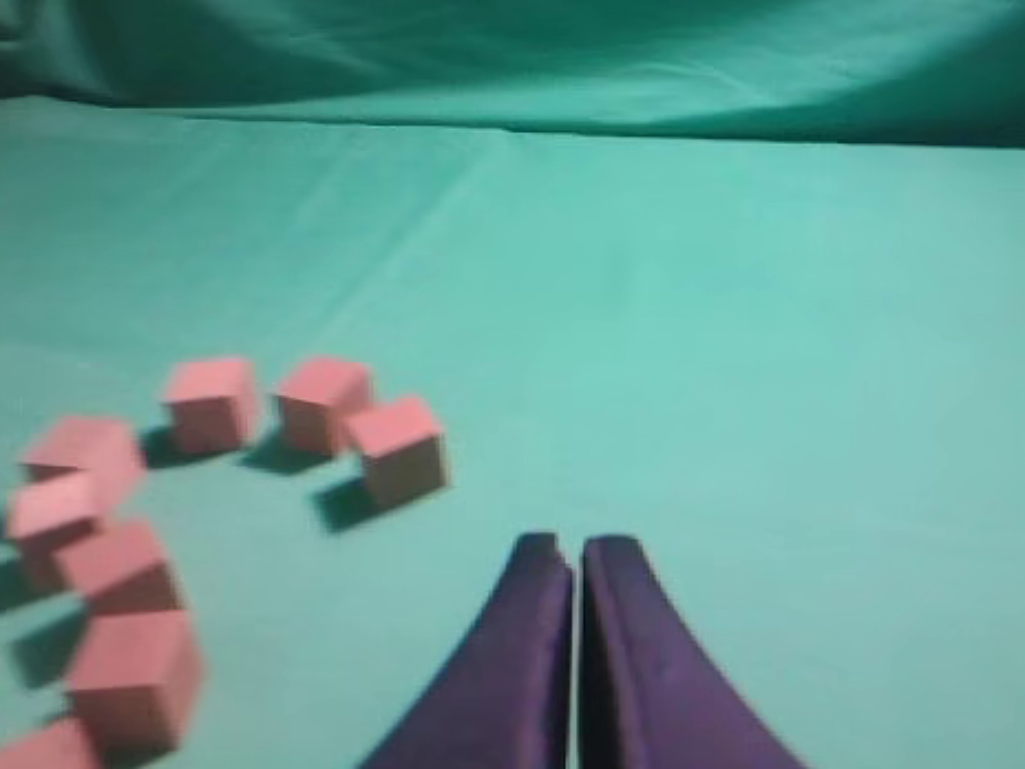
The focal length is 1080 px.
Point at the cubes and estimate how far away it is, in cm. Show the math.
Position in the image: (396, 451)
Endpoints: (384, 403), (417, 498)
Size in pixels = √((417 - 384)² + (498 - 403)²) = 101 px
Actual size ≈ 4.0 cm
Depth = focal length × actual size / size in pixels = 1080 × 4.0 / 101 = 42.8 cm
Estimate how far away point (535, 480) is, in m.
0.423
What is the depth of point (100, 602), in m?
0.364
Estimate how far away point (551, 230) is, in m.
0.616
